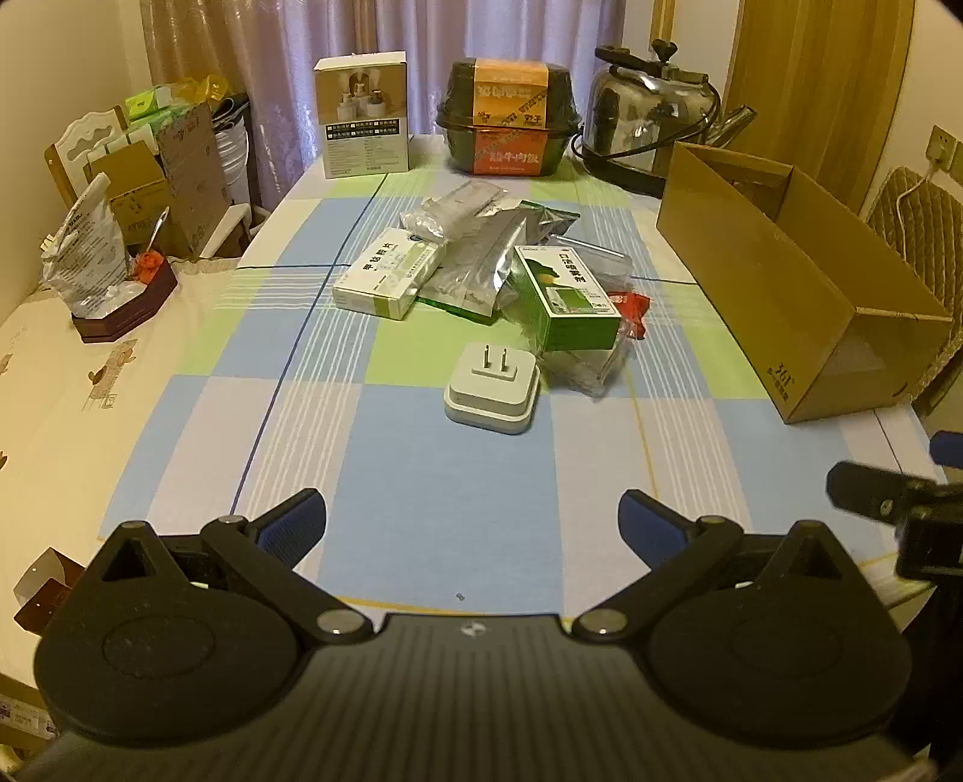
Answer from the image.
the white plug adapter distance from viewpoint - 12.2 inches
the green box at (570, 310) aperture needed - 2.7 inches
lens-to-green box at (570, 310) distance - 11.9 inches
